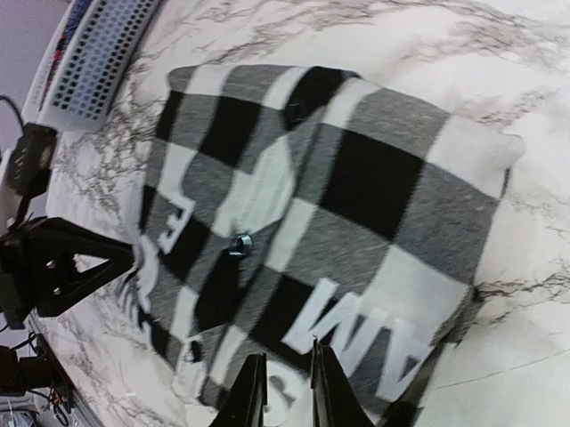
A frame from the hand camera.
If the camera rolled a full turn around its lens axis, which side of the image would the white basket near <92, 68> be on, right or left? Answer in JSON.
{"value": "left"}
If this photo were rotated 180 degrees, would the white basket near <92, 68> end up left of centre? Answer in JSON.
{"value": "no"}
